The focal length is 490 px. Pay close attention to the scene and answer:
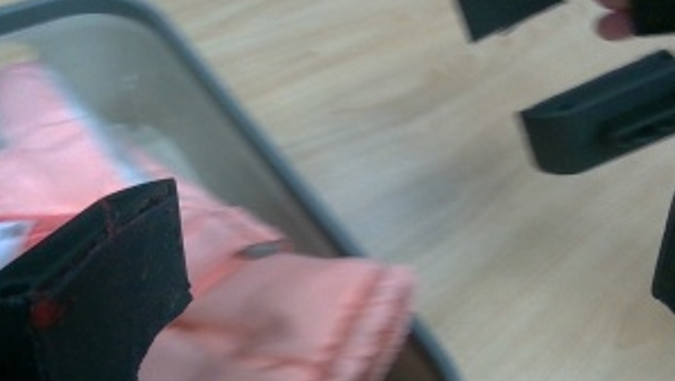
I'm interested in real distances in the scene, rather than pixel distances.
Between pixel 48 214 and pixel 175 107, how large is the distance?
84 mm

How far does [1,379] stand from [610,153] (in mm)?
134

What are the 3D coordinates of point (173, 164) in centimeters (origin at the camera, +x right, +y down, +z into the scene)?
(-9.6, -1.5, 29.7)

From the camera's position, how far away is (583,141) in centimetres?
12.3

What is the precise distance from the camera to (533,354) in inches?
10.31

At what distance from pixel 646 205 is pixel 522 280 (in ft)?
0.415

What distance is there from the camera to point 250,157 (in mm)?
217

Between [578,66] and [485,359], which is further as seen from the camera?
[578,66]

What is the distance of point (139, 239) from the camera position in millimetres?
79

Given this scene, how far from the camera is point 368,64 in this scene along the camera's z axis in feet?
1.230

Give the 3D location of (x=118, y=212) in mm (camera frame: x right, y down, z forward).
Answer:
(-33, 3, 76)

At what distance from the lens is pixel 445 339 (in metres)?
0.261

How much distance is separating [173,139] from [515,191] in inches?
8.70

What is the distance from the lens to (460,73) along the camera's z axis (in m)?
0.385

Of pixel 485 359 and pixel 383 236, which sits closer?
pixel 485 359

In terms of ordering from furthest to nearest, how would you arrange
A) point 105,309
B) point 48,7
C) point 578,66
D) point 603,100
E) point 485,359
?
point 578,66, point 485,359, point 48,7, point 603,100, point 105,309

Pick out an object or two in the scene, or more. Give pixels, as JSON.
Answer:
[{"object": "cuff", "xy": [347, 329]}]

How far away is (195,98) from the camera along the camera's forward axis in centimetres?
24.2
